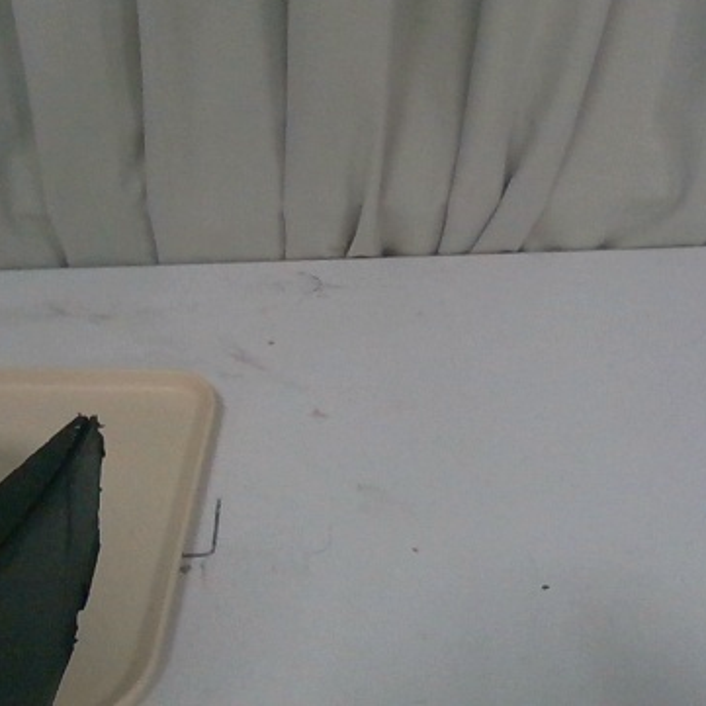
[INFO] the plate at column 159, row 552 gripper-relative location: 9 centimetres to the left, then 26 centimetres down, then 18 centimetres forward
